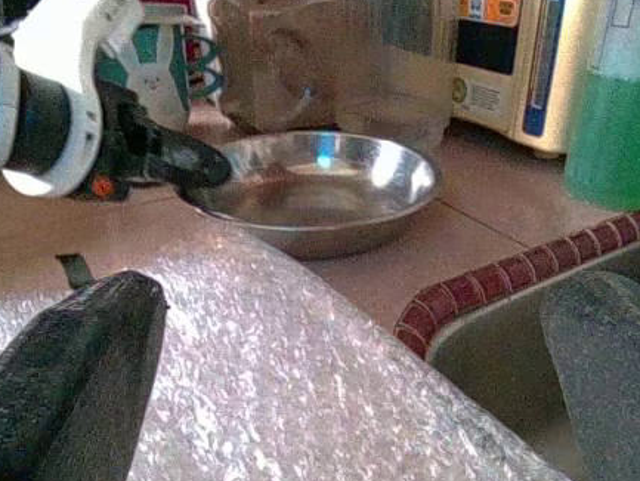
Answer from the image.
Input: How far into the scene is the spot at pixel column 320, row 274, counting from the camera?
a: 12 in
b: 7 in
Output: a
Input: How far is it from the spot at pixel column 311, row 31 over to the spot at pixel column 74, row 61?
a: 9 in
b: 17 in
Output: a
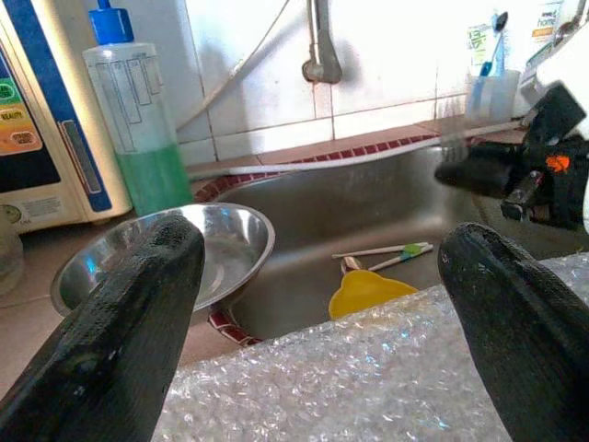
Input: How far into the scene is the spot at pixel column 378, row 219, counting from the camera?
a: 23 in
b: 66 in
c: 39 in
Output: a
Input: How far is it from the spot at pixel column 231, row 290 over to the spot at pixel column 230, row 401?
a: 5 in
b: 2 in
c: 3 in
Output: c
